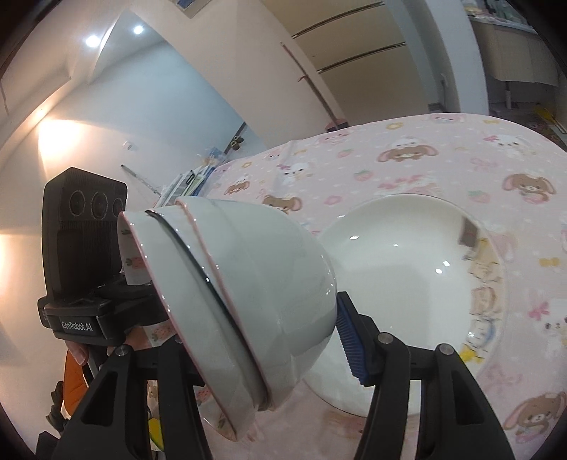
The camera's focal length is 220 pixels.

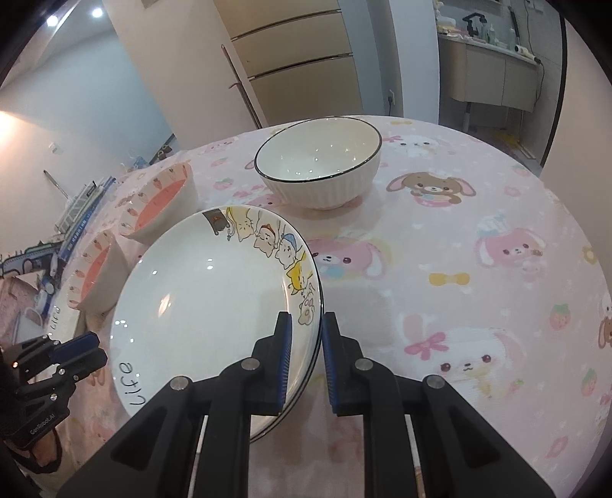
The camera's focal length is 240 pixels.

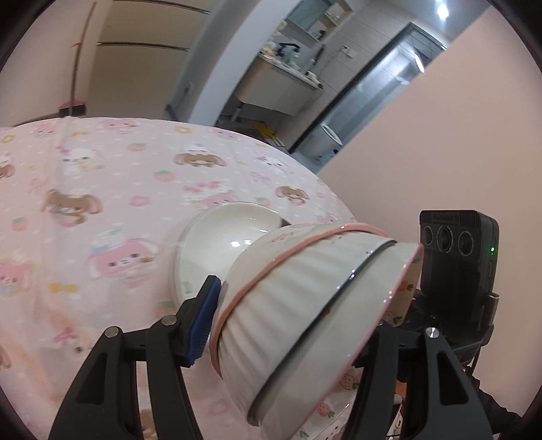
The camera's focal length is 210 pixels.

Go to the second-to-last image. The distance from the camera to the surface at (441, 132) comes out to 26.3 cm.
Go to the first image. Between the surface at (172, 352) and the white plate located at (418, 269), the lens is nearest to the surface at (172, 352).
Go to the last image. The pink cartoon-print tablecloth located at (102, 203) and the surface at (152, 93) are 108.1 cm apart.
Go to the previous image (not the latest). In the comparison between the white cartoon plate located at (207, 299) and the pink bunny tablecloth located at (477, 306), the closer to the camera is the pink bunny tablecloth.
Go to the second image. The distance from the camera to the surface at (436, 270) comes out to 16.4 cm.
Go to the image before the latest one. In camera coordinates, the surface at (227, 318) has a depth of 17.8 cm.
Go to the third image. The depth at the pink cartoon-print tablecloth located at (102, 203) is 19.9 cm.
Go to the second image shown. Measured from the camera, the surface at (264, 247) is 18.9 cm away.
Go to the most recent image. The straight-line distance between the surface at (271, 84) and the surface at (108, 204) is 159.4 cm.
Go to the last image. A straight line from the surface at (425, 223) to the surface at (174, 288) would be 24.2 cm long.
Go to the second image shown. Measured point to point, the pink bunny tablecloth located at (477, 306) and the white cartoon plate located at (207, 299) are 22.3 cm apart.
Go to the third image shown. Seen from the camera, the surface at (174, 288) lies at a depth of 16.9 cm.
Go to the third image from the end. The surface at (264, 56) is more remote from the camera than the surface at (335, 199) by 85.2 cm.
